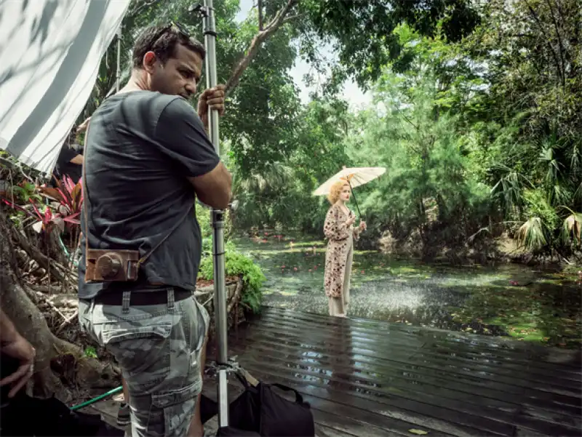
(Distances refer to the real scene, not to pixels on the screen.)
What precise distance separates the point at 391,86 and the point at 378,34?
31.3 ft

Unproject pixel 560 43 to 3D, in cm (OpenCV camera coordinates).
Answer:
(678, -441, 1138)

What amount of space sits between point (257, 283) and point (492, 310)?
4.03 meters

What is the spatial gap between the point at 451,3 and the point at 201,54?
450cm

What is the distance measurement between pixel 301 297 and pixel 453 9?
5.58 m

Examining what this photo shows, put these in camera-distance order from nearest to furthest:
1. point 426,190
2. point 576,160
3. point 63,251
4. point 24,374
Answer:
point 24,374
point 63,251
point 576,160
point 426,190

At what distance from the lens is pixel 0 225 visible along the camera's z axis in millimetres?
2443

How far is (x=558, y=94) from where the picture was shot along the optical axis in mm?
11102

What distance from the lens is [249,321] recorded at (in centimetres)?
498

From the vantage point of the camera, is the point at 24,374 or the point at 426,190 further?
the point at 426,190

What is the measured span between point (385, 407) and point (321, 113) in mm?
12372

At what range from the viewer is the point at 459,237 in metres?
14.1

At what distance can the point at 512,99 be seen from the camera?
13359 mm

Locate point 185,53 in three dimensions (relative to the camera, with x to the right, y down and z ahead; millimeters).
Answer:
(-354, -556, 1522)

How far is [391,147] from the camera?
1469 cm

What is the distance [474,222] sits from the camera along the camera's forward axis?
13945 millimetres

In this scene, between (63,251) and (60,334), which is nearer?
(60,334)

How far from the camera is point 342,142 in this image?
16.4m

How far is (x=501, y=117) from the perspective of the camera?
565 inches

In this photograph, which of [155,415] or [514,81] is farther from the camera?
[514,81]

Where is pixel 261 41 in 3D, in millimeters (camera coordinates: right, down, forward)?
(-597, -3599, 9172)

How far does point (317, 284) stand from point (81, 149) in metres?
7.25

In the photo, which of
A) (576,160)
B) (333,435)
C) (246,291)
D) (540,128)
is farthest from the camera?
(540,128)
